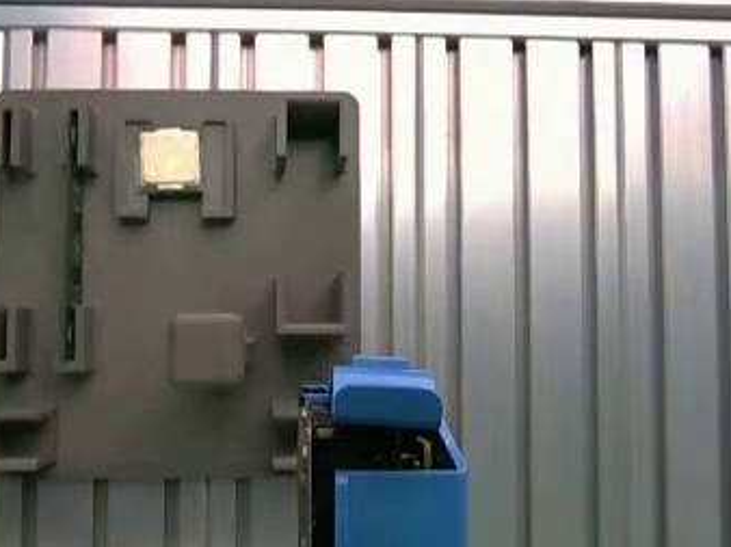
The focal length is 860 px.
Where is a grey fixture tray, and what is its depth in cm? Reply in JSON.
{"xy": [174, 232], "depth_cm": 47.7}
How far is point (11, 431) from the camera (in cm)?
44.7
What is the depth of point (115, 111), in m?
0.478
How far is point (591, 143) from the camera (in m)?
0.501
